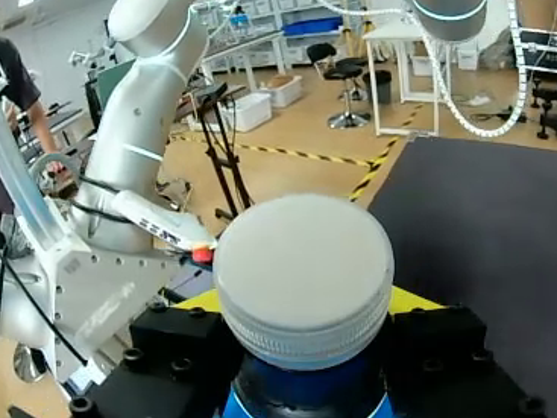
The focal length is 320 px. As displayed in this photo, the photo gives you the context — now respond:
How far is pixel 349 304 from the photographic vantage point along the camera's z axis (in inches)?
2.57

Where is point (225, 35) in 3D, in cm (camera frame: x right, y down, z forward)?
(-56.5, -165.7, 278.2)

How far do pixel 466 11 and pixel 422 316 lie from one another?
0.35 metres

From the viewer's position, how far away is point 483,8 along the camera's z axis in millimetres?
257

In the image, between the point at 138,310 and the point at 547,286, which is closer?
the point at 547,286

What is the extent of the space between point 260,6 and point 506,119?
3.68 meters

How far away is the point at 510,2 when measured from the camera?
0.643 ft

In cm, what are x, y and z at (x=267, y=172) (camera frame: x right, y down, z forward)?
(-6.8, -22.9, 202.6)

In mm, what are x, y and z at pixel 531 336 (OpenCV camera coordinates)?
(216, 124, 203)

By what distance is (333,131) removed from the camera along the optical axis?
7.434 feet

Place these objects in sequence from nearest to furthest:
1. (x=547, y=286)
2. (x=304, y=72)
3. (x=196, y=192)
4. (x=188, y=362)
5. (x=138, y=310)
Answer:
1. (x=188, y=362)
2. (x=547, y=286)
3. (x=138, y=310)
4. (x=196, y=192)
5. (x=304, y=72)

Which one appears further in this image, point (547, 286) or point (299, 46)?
point (299, 46)

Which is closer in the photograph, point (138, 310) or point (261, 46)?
point (138, 310)

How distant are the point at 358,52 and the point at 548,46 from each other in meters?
2.17

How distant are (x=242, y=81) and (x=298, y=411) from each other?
4147mm

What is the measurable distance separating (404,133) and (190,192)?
1.48 meters

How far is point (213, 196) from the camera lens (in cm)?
192.1

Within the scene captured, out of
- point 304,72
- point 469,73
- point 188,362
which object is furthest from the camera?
point 304,72

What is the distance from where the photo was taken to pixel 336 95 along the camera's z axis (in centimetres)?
288.7

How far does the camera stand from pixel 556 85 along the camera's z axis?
1775mm

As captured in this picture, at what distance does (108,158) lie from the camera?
0.42 m

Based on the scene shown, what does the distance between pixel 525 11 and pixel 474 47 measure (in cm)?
80.2

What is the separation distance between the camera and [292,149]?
2.20 m
